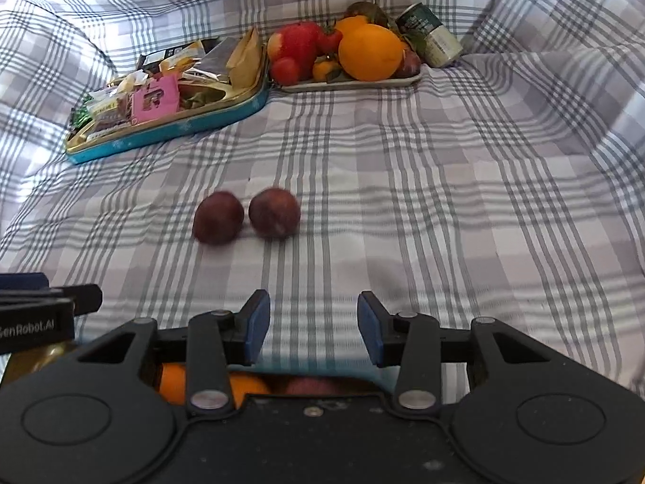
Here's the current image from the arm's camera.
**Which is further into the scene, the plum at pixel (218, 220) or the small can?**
small can

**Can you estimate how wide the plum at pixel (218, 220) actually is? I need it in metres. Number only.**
0.037

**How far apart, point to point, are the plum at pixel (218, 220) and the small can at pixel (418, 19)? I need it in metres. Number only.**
0.380

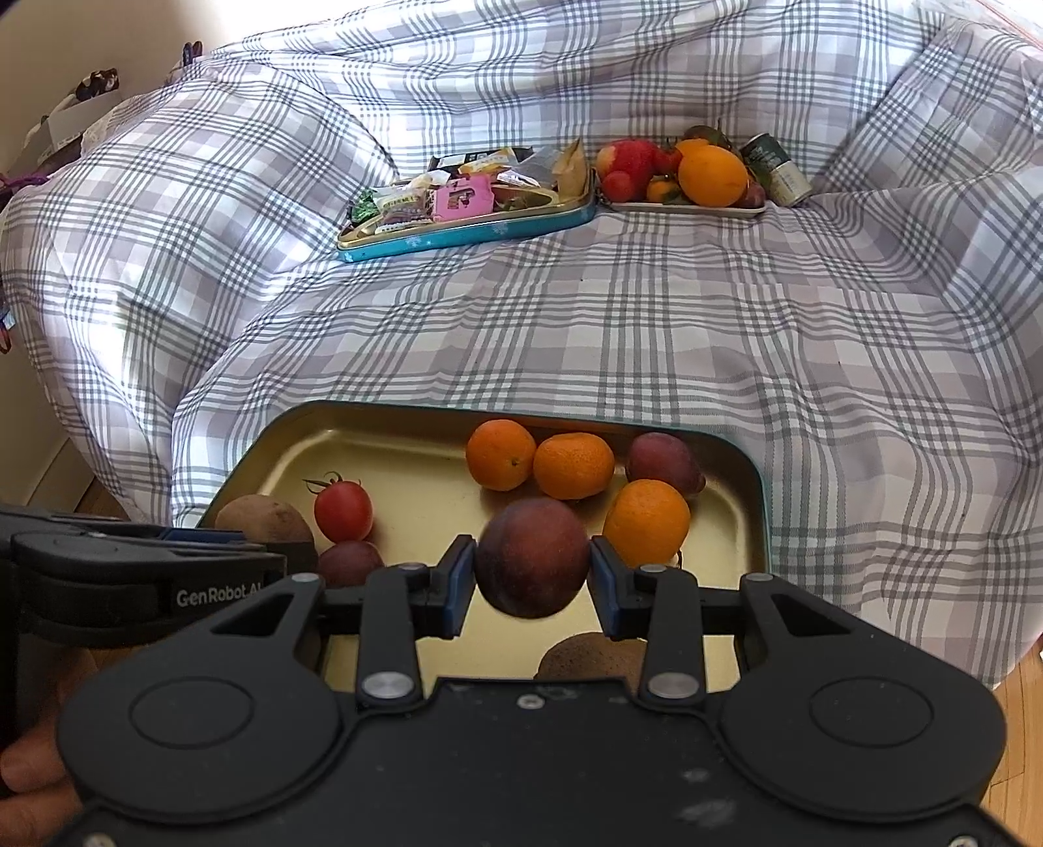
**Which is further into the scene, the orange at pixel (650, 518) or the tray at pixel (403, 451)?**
tray

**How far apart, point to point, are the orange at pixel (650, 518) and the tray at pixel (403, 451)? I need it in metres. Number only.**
0.169

